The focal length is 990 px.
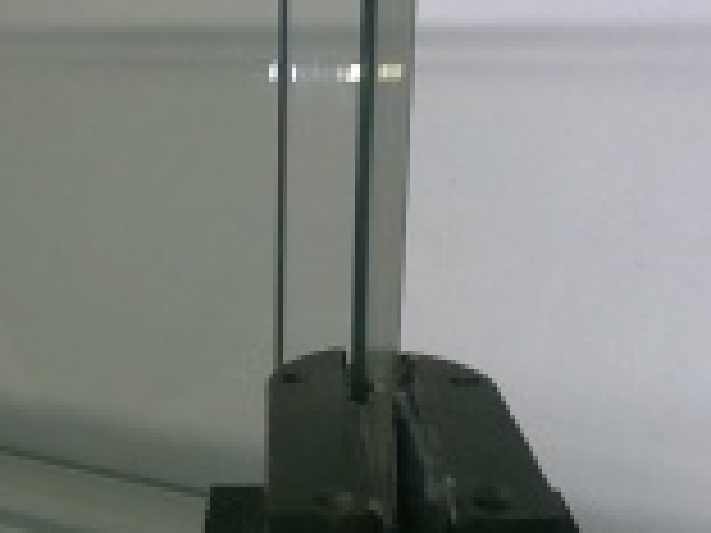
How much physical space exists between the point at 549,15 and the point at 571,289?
0.08 meters

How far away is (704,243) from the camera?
0.18 metres

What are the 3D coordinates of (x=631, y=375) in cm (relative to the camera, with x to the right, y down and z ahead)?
(4.4, 1.8, 16.2)

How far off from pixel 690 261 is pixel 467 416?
98 millimetres

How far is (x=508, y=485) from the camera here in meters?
0.08

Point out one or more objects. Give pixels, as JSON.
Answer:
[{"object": "lid", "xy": [362, 125]}]

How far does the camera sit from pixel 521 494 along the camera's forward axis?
2.96 inches

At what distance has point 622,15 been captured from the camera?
22.1 cm

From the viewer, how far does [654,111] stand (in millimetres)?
200

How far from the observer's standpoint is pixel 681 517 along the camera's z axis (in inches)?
5.69

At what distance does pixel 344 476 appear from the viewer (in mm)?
78

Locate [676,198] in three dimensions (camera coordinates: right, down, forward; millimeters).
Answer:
(57, -12, 185)

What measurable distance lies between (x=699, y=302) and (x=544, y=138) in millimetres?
49

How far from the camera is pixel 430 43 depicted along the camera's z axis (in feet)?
0.75
